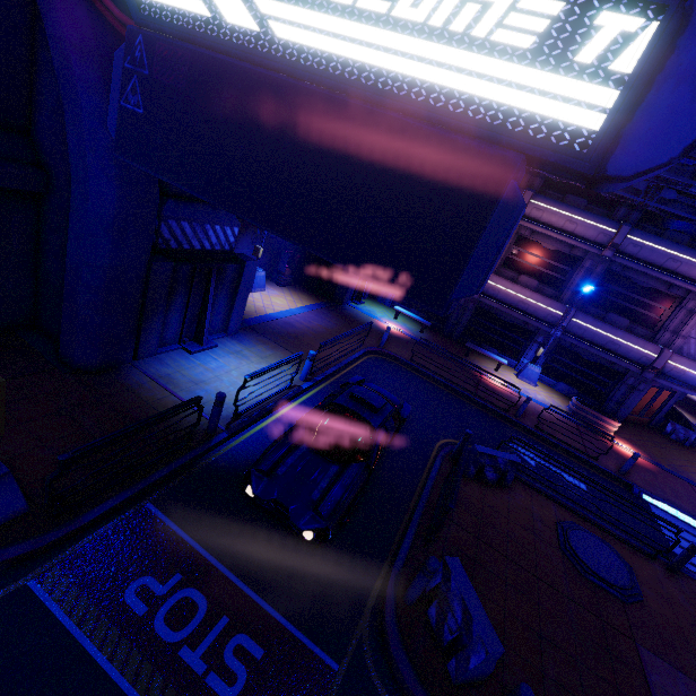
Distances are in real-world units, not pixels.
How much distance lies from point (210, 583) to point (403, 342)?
1484cm

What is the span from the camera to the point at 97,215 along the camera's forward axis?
721 centimetres

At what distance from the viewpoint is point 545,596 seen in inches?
306

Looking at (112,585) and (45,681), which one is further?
(112,585)

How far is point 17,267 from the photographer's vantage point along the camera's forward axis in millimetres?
8436

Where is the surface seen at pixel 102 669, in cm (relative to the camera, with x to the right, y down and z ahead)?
(-302, 395, 451)

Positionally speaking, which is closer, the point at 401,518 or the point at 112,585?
the point at 112,585

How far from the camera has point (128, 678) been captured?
452 centimetres

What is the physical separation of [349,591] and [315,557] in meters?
0.82

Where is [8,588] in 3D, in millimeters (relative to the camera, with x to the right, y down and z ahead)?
(-4505, 3182, 4853)

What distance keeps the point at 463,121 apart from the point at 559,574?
1032 centimetres

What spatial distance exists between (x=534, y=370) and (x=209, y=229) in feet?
60.6

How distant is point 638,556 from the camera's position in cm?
1022

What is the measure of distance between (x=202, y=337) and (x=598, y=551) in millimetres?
12537

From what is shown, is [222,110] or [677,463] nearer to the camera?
[222,110]

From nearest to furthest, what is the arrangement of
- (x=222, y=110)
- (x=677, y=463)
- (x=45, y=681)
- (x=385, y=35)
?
(x=385, y=35) → (x=222, y=110) → (x=45, y=681) → (x=677, y=463)

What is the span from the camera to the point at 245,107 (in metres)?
1.97

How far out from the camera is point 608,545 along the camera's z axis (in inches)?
391

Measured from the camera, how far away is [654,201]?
15.4 metres

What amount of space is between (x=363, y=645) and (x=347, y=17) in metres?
7.54

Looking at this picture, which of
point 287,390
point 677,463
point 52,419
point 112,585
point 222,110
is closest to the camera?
point 222,110

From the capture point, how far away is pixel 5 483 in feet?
16.9

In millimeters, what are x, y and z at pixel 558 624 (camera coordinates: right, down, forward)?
(4204, 5507, 7276)
